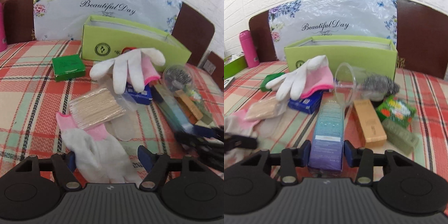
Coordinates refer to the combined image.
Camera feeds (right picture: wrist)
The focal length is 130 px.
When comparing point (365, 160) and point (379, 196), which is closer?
point (379, 196)

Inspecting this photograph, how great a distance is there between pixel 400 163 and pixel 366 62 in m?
0.226

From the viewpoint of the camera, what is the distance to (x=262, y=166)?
0.062 m

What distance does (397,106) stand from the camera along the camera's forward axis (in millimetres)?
209

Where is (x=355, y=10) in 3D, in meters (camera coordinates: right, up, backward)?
(0.068, 0.314, -0.303)

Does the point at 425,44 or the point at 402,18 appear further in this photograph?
the point at 425,44

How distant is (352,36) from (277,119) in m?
0.333

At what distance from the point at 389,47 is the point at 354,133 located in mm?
307

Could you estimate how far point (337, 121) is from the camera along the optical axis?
156 millimetres

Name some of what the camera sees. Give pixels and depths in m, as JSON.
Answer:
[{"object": "blue box", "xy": [329, 131], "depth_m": 0.143}]

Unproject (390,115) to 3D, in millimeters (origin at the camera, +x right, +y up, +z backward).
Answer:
(88, -6, -192)

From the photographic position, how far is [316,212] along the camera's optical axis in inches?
1.43

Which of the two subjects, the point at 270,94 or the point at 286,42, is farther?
the point at 286,42

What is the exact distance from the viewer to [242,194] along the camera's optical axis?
0.035 meters

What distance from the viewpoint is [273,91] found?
296 mm

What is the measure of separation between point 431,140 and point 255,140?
10.88 inches

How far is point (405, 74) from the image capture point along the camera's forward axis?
0.328m

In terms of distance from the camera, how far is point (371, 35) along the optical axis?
0.343 meters
